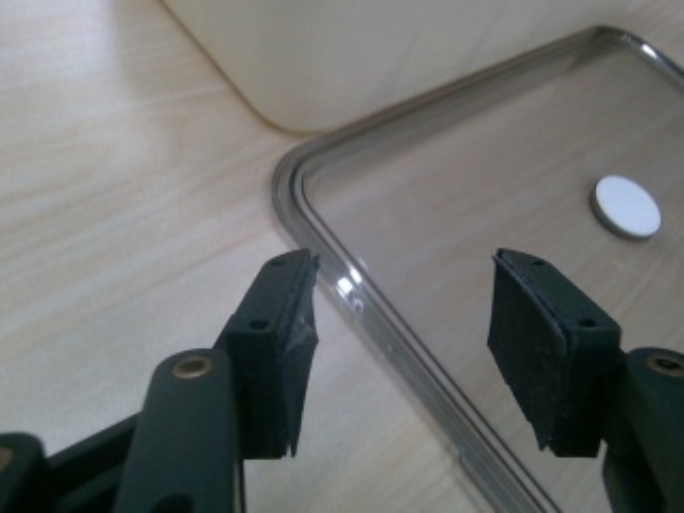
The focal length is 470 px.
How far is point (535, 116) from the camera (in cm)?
25.7
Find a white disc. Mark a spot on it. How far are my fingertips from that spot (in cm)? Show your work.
Where the fingertips would meet: pixel (398, 287), depth ≈ 11.4 cm
White disc: pixel (625, 204), depth ≈ 23.0 cm
Ahead = object depth - fingertip depth = 23.0 - 11.4 = 11.6 cm
Right of the fingertips ≈ 12.3 cm
Down from the fingertips ≈ -3.4 cm
Distance = √(ahead² + right² + down²) = √(11.6² + 12.3² + (-3.4)²) = 17.2 cm
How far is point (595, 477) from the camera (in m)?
0.162
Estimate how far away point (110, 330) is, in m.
0.147
